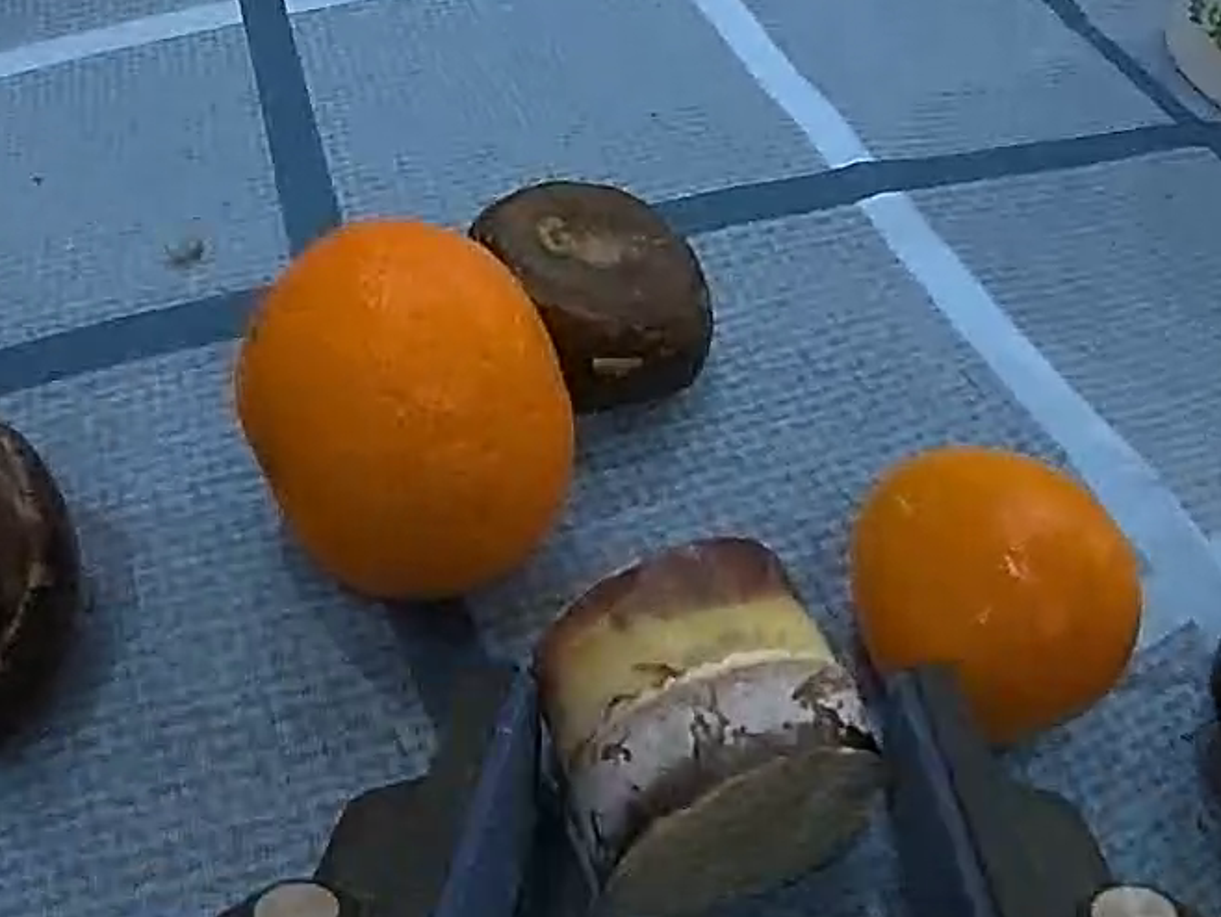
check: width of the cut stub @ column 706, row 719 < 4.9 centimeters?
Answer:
yep
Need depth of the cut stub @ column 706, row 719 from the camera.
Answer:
approximately 10.8 centimeters
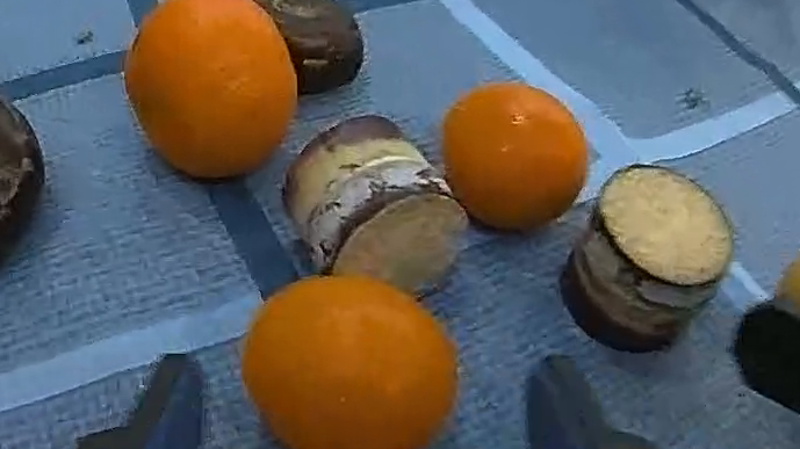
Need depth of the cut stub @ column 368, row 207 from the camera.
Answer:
approximately 14.1 centimeters
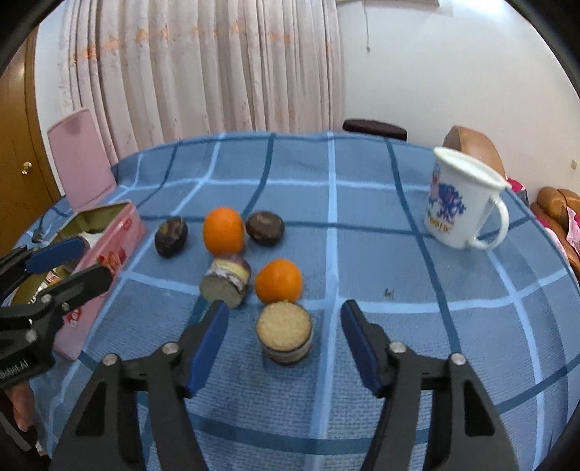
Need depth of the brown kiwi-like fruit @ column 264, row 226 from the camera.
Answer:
approximately 21.4 centimeters
